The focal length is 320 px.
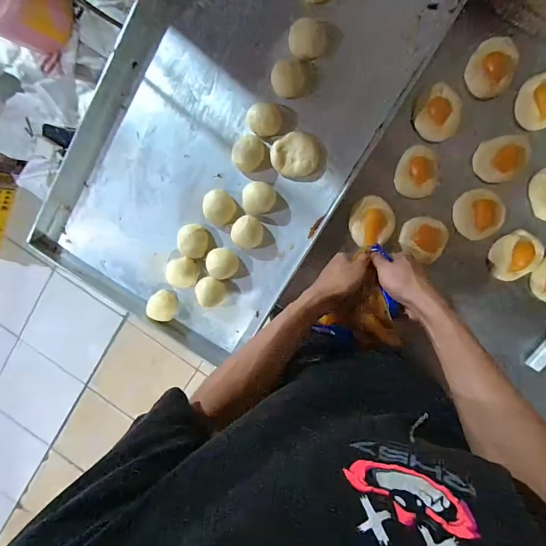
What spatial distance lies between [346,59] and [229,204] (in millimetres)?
301

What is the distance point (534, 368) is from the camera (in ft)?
1.707

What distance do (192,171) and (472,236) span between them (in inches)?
19.00

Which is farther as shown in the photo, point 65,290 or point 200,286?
point 65,290

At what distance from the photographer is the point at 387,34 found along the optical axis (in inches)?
20.02

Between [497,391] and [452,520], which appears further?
[497,391]

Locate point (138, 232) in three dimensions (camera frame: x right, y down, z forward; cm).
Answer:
(-24.9, -7.6, 59.5)

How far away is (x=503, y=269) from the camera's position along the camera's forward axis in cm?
51.7

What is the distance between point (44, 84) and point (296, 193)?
2.012 ft

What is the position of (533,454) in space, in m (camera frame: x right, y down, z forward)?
(0.245, 0.171, 0.303)

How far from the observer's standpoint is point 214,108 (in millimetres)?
555

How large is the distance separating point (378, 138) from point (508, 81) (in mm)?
201

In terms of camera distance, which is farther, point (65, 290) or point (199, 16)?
point (65, 290)

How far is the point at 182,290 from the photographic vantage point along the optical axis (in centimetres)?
59.0

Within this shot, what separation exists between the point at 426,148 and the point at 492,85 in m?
0.125

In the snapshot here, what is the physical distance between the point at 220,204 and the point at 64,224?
0.317m

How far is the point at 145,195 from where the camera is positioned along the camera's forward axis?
0.581 meters

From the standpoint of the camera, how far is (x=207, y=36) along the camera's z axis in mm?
544

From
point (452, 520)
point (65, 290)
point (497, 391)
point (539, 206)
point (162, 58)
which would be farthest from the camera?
point (65, 290)

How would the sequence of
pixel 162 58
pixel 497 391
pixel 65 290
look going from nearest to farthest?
pixel 497 391, pixel 162 58, pixel 65 290

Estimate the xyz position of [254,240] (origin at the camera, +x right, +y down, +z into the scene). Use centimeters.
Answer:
(-3.1, -5.6, 55.4)

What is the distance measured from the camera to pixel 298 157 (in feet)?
1.735

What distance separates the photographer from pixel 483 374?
35.1 cm
